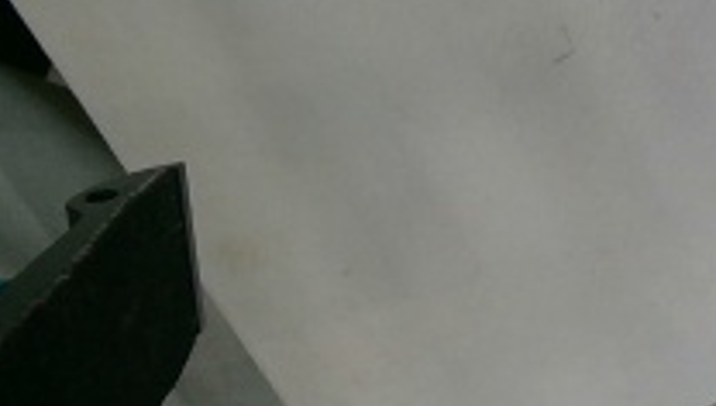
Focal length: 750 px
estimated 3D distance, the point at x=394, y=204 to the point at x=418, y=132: 17 millimeters
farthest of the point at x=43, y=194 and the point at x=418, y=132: the point at x=43, y=194
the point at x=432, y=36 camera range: 158 millimeters
